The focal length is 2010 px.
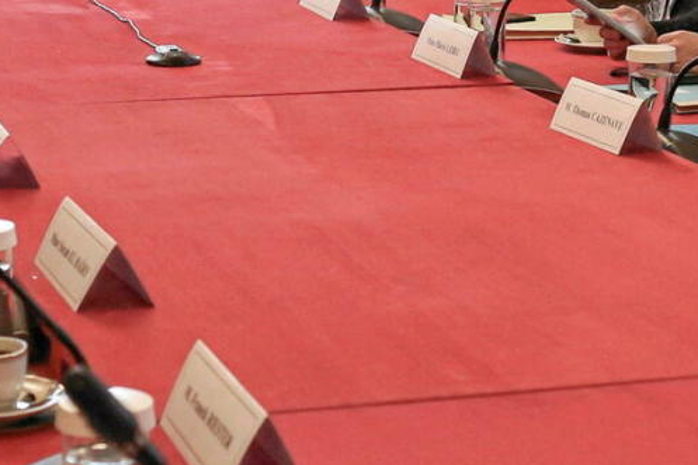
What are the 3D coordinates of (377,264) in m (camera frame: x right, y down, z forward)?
(0.03, 0.03, 1.94)

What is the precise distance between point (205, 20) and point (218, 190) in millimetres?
1224

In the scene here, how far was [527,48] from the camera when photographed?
3.27m

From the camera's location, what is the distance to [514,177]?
230 centimetres

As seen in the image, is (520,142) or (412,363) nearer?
(412,363)

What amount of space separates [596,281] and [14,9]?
6.07 ft

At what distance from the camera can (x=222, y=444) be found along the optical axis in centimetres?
137

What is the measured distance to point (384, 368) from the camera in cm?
164

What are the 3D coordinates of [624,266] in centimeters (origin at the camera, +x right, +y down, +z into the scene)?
(26, 3, 195)

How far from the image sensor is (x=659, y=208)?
2.16 metres

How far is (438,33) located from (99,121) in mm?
648

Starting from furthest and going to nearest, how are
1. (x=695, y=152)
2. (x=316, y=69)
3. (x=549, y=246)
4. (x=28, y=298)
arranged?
(x=316, y=69), (x=695, y=152), (x=549, y=246), (x=28, y=298)

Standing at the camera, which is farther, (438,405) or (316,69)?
(316,69)

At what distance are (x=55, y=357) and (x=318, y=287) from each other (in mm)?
276

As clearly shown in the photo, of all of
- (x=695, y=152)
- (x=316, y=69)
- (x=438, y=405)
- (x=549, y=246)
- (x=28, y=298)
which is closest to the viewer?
(x=28, y=298)

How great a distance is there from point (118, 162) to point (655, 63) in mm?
739

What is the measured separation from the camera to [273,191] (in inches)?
87.8

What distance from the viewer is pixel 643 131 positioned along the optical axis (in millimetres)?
2420

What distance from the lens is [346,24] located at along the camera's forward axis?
3378mm

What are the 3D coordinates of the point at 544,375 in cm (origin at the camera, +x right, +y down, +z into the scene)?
(15, 11, 163)

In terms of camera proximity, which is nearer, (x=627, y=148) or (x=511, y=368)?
(x=511, y=368)

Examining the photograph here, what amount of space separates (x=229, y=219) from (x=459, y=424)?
0.64m

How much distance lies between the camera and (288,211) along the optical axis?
2.14 metres
